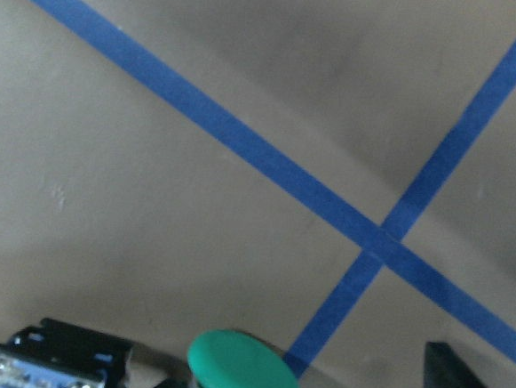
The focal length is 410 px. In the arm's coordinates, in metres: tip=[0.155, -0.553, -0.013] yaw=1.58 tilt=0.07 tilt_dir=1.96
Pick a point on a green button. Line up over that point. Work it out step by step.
Green button: pixel (243, 377)
Going straight down, the gripper lands at: (300, 348)
Gap right in the picture ~ -0.022 m
Gap up in the picture ~ 0.005 m, ignoring height (the point only appears below the landing spot because of the viewpoint)
Picture right, in the arm's axes = (cos(yaw), sin(yaw)) = (cos(1.58), sin(1.58)) = (-0.009, 1.000)
Picture up, in the arm's axes = (-sin(yaw), cos(yaw)) = (-1.000, -0.009)
Move = gap right * picture right + gap up * picture up = -0.022 * (-0.009, 1.000) + 0.005 * (-1.000, -0.009) = (-0.005, -0.022) m
New position = tip + move = (0.155, -0.553) + (-0.005, -0.022) = (0.150, -0.575) m
Distance to move = sqrt((-0.005)**2 + (-0.022)**2) = 0.023 m
Lined up before moving (within 0.02 m)? 0.023 >= 0.02, so no
